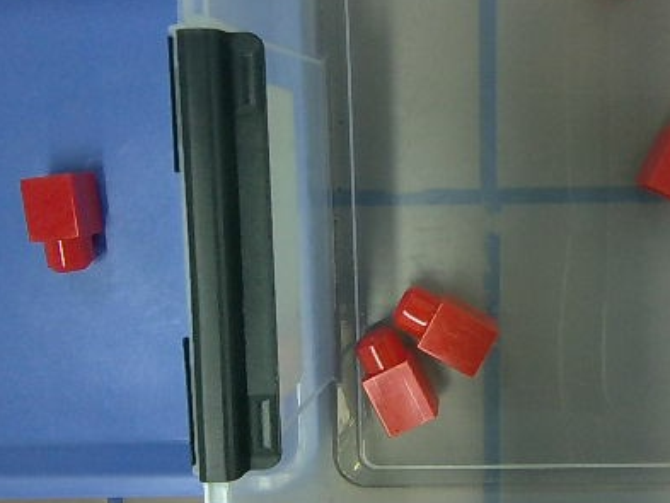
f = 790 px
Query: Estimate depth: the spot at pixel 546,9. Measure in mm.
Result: Somewhere near 438 mm.
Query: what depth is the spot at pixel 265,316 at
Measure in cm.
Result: Estimated at 31.5 cm.
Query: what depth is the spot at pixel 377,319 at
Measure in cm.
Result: About 47.3 cm.
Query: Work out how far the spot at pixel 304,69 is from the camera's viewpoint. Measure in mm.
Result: 431 mm from the camera.
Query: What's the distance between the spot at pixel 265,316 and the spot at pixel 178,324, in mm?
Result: About 190 mm.
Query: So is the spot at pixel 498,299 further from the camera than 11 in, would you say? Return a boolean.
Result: True
